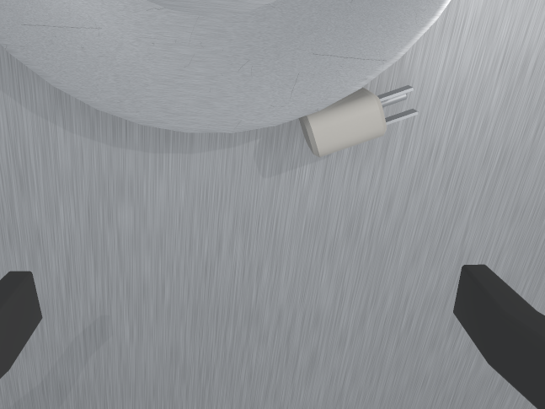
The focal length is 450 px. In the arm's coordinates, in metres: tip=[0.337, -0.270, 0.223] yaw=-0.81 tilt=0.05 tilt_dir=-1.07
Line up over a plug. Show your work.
Plug: at (352, 121)
Where the gripper would land: (232, 126)
Error right in the picture: about 0.058 m
Error up in the picture: about 0.010 m
Picture right, in the arm's axes = (cos(yaw), sin(yaw)) = (cos(-0.81), sin(-0.81)) = (0.689, -0.724)
Picture up, in the arm's axes = (-sin(yaw), cos(yaw)) = (0.724, 0.689)
Move = error right * picture right + error up * picture up = 0.058 * (0.689, -0.724) + 0.010 * (0.724, 0.689) = (0.047, -0.035) m
Target = tip + move = (0.337, -0.270) + (0.047, -0.035) = (0.384, -0.305) m
Length of the move = sqrt(0.047^2 + (-0.035)^2) = 0.059 m
Lined up before the move (within 0.02 m)? 0.059 >= 0.02, so no
